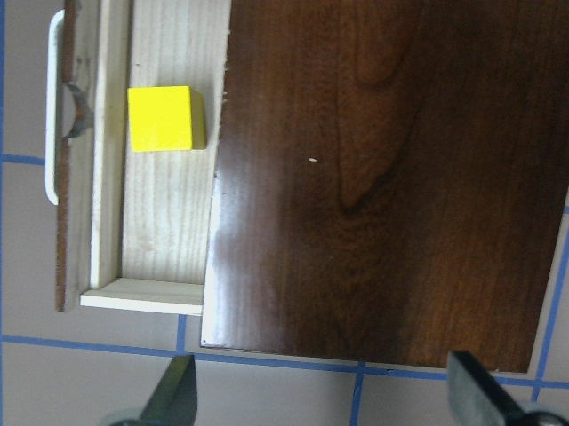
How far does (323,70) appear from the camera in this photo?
0.29 metres

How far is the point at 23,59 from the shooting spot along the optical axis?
49.3 centimetres

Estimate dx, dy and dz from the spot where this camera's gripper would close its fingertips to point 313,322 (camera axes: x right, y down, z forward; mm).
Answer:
(8, 26, 157)

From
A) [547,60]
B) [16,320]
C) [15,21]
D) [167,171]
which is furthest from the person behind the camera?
[16,320]

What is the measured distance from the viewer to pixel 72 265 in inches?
13.30

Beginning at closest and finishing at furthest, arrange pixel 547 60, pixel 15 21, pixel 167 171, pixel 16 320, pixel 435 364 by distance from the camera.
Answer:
pixel 547 60, pixel 435 364, pixel 167 171, pixel 15 21, pixel 16 320

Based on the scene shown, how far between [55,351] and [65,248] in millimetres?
301

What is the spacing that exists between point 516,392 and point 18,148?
72.7 cm

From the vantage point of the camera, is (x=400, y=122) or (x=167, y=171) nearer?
(x=400, y=122)

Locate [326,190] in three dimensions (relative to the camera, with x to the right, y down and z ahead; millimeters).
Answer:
(29, -18, 301)

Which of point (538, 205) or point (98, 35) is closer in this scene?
point (538, 205)

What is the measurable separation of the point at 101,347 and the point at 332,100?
460mm

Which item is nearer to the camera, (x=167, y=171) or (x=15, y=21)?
(x=167, y=171)

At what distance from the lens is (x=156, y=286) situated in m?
0.39

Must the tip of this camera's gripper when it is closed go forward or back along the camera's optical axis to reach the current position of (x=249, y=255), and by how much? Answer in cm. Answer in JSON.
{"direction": "forward", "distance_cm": 14.8}

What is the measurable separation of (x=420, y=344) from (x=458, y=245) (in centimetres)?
8.3

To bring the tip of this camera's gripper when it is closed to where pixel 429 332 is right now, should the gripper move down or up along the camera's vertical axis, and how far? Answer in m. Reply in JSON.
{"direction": "down", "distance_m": 0.034}

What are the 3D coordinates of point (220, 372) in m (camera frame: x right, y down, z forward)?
(-0.090, 0.212, 0.553)

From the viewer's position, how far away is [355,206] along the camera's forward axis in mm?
302

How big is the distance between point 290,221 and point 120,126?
187 mm

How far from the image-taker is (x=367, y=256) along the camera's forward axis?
309 mm

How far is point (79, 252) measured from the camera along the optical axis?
34.5 cm

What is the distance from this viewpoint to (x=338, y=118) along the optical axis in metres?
0.29

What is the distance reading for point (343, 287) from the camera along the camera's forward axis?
1.026 feet

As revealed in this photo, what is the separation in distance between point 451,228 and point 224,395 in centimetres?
40.2

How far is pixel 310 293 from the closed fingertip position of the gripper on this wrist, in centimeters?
15.3

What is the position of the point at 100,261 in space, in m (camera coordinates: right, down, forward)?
(-0.165, 0.041, 0.366)
